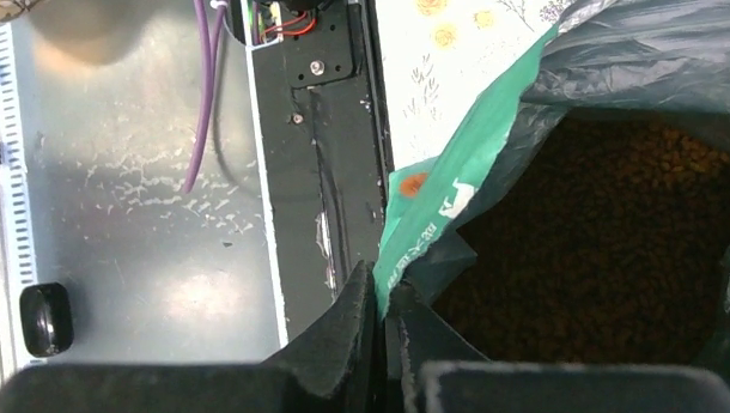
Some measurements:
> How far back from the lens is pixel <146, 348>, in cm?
60.0 centimeters
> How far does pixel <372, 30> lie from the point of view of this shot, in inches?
19.8 inches
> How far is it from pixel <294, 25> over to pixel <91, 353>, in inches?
17.9 inches
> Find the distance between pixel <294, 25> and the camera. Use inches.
20.3 inches
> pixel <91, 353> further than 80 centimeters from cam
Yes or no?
no
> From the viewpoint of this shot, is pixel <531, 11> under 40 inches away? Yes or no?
yes
